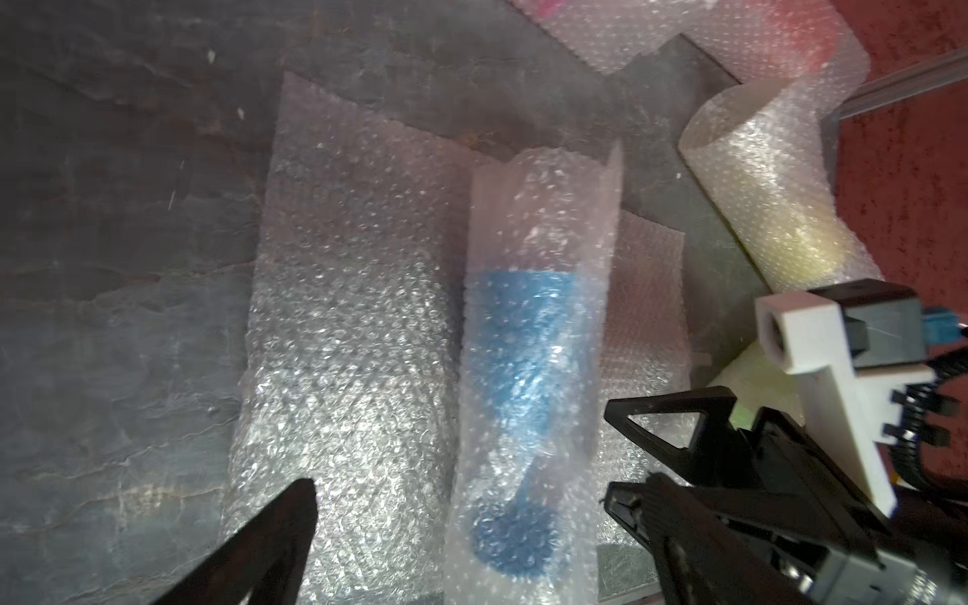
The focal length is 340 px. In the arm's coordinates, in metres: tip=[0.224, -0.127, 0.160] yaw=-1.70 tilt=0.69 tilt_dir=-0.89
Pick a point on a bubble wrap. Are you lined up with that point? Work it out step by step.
Bubble wrap: at (606, 30)
Going straight down, the gripper lands at: (370, 385)
Error right in the image ≈ 0.172 m
Error up in the image ≈ 0.251 m
Image right, in the arm's axes = (cos(yaw), sin(yaw)) = (cos(-1.70), sin(-1.70)) = (-0.129, -0.992)
Image up, in the arm's axes = (-sin(yaw), cos(yaw)) = (0.992, -0.129)
Move = error right × image right + error up × image up = 0.172 × (-0.129, -0.992) + 0.251 × (0.992, -0.129) = (0.227, -0.203) m
Target = tip + move = (0.224, -0.127) + (0.227, -0.203) = (0.451, -0.330) m
Distance to move = √(0.227² + (-0.203)²) = 0.305 m
Lined up (within 0.02 m)? 0.305 ≥ 0.02, so no
